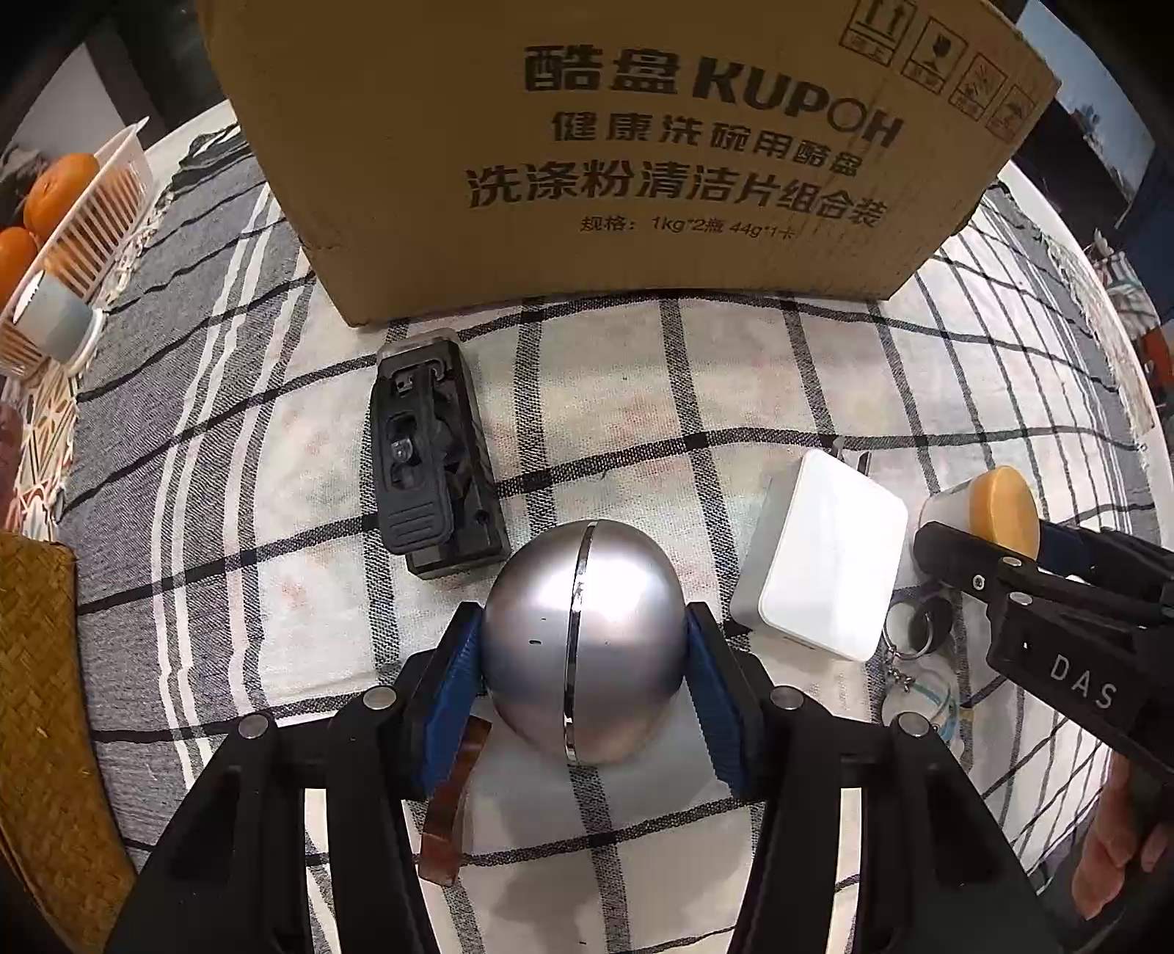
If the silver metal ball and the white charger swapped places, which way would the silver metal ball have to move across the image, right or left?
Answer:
right
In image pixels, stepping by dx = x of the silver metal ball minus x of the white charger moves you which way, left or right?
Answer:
left
